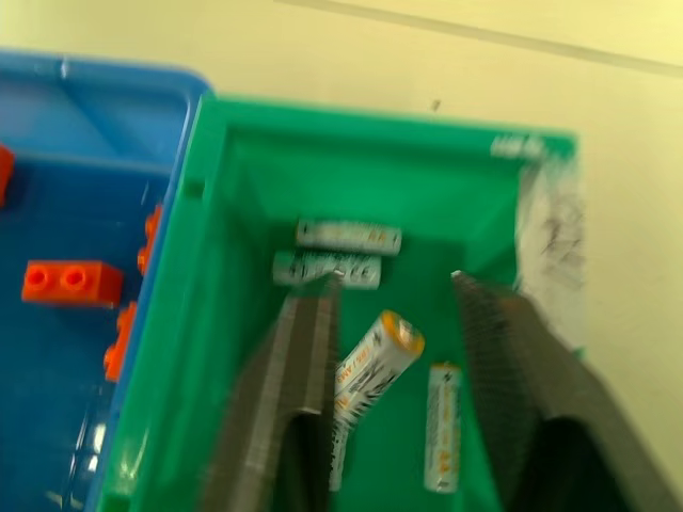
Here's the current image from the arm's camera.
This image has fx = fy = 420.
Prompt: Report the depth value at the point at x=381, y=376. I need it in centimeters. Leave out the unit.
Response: 16.0

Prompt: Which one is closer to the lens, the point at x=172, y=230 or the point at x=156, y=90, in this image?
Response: point at x=172, y=230

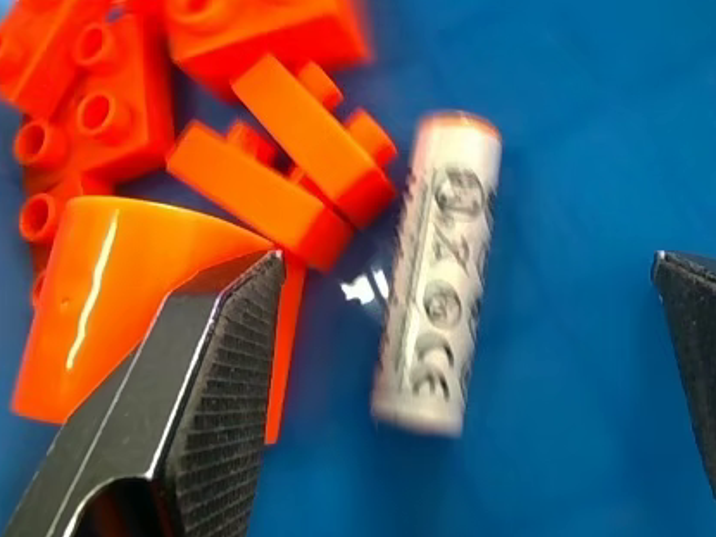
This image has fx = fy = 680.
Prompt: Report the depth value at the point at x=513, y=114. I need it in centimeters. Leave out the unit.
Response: 12.1

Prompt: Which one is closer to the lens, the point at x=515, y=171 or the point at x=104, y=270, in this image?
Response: point at x=104, y=270

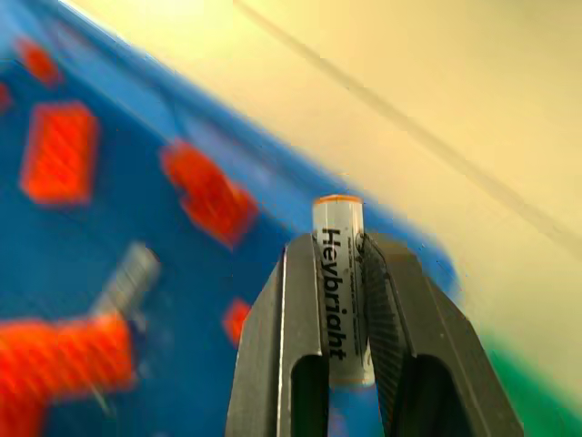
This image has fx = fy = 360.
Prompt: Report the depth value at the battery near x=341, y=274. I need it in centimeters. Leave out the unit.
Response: 8.9

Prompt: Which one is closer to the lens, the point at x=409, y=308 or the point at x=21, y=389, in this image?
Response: point at x=409, y=308

